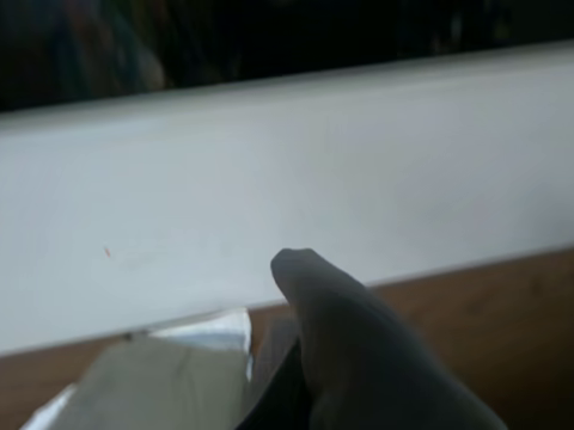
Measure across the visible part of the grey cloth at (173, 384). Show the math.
True span ≈ 24.6 cm
Opposite edges: (79, 384), (245, 384)
Apparent span = 245 − 79 = 166 px
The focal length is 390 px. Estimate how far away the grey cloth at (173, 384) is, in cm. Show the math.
Depth = focal length × true span ÷ apparent span = 390 × 24.6 ÷ 166 = 57.8 cm
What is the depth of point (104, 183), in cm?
54.7
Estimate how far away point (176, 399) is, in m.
0.521
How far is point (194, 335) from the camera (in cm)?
62.7
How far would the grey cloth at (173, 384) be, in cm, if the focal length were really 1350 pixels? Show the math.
Depth = focal length × true span ÷ apparent span = 1350 × 24.6 ÷ 166 = 200.1 cm
